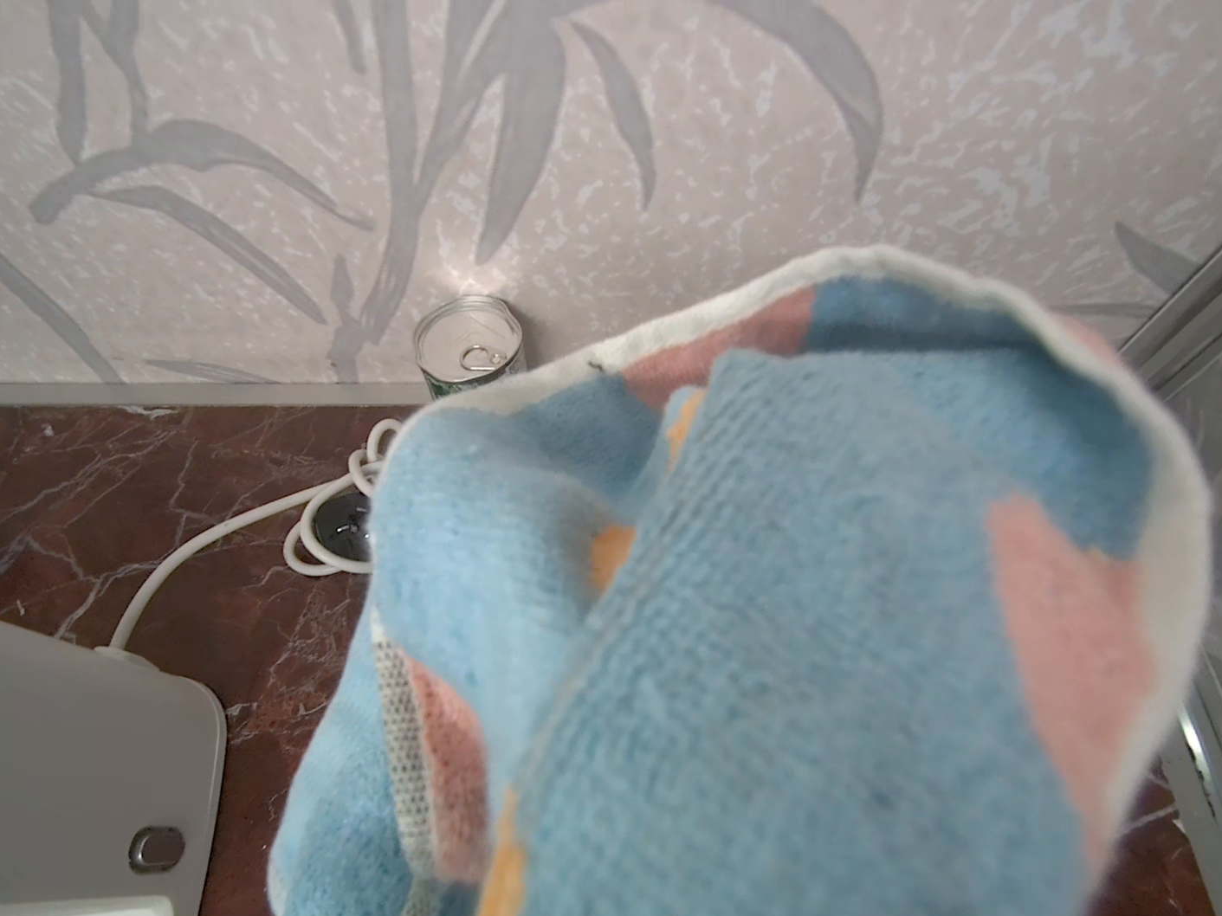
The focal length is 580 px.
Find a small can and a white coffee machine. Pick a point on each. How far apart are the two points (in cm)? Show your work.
Small can: pixel (469, 337), depth: about 40.2 cm
White coffee machine: pixel (8, 766), depth: about 23.1 cm
Difference in the image plane: about 25.4 cm
Depth difference = 40.2 - 23.1 = 17.1 cm
Straight-line distance = sqrt(difference in the image plane^2 + depth difference^2) = sqrt(25.4^2 + 17.1^2) = 30.6 cm
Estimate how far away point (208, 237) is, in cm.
38.3
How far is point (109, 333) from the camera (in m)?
0.456
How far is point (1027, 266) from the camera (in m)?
0.386
